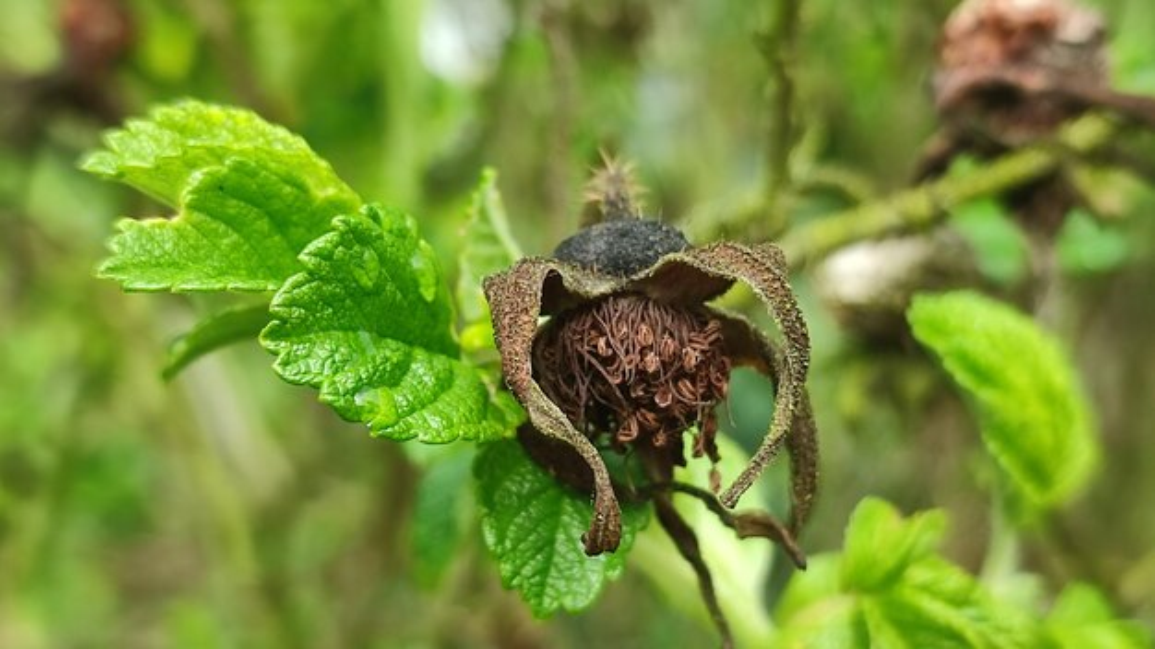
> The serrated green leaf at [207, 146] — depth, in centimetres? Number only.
15.1
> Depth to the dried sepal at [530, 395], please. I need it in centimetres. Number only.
13.9
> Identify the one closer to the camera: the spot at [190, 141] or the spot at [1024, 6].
spot at [190, 141]
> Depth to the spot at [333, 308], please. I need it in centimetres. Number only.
14.1
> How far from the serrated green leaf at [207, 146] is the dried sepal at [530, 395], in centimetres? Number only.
3.3
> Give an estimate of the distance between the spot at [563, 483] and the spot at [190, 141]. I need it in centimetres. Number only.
3.8
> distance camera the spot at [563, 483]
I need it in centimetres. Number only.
15.0
